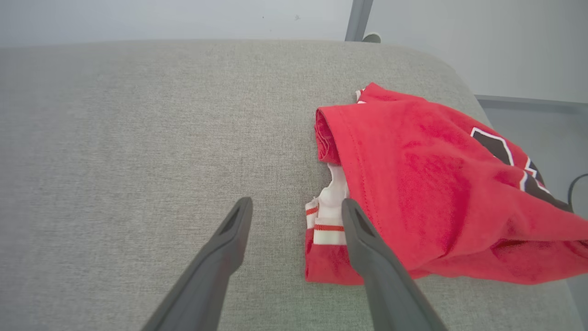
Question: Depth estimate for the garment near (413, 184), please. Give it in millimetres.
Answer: 162 millimetres or so.

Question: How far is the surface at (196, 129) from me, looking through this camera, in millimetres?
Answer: The camera is 213 millimetres from the surface at (196, 129).

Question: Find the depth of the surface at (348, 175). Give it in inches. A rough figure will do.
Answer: Roughly 6 inches from the viewpoint.

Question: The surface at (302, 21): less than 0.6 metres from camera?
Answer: yep

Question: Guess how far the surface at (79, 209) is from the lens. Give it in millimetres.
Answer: Approximately 169 millimetres.

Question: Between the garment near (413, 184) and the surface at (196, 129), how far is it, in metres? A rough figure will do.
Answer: roughly 0.19 metres

